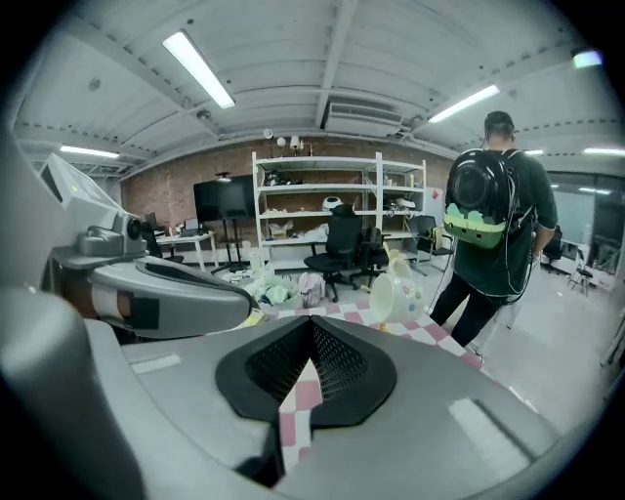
Operator: I'm trying to figure out if the spot at pixel 279,142 or the cup at pixel 395,297 is closer to the camera. Which? Reply in plain English.
Robot: The cup at pixel 395,297 is closer.
Operator: Camera-to-spot at pixel 308,367 range? Reply in plain English.
Robot: 1.2 ft, roughly.
Operator: Is the spot at pixel 251,166 more in the foreground than the spot at pixel 376,270? True or false?
Robot: false
Operator: In the actual world, the cup at pixel 395,297 is how far from the spot at pixel 319,150? Reply in plain English.
Robot: Somewhere around 9.6 ft.
Operator: What's the range from the camera to the spot at pixel 198,159? Reply in plain English.
Robot: Its depth is about 7.7 ft.
Operator: What's the distance from my viewpoint to the spot at pixel 319,150? Reply in plain English.
Robot: About 8.2 ft.
